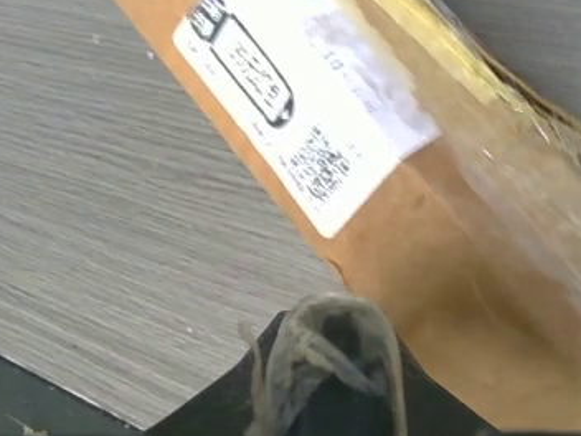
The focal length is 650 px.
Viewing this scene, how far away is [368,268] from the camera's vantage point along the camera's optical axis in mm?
166

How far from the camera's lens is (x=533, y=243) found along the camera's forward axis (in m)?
0.142

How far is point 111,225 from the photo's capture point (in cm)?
31.6

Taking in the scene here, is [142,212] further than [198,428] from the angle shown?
Yes

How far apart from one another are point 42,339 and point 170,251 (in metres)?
0.100

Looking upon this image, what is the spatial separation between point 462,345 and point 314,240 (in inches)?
1.87

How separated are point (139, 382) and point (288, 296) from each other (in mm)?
95

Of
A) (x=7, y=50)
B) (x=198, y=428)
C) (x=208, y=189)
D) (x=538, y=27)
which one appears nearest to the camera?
(x=198, y=428)

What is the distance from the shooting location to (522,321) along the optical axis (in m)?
0.146

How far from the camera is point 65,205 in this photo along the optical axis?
0.332 m

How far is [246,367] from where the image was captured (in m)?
0.109

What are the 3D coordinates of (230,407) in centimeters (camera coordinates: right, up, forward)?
(-0.8, -2.6, 9.0)

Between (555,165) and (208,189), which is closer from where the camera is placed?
(555,165)

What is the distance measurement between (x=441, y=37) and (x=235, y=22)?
5.5cm

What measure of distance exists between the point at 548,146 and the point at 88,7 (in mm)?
247

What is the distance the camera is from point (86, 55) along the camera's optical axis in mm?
321

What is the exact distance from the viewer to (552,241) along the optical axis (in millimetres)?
142

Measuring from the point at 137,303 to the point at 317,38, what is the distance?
186 mm

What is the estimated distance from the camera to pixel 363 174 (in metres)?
0.156

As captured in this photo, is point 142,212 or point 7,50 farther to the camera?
point 7,50

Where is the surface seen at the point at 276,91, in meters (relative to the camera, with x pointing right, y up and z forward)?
(-0.003, 0.033, 0.171)

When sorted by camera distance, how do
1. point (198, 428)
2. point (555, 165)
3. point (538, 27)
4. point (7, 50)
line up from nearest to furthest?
1. point (198, 428)
2. point (555, 165)
3. point (538, 27)
4. point (7, 50)

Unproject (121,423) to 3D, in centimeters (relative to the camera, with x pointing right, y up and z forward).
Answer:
(-8.3, -10.1, 32.0)
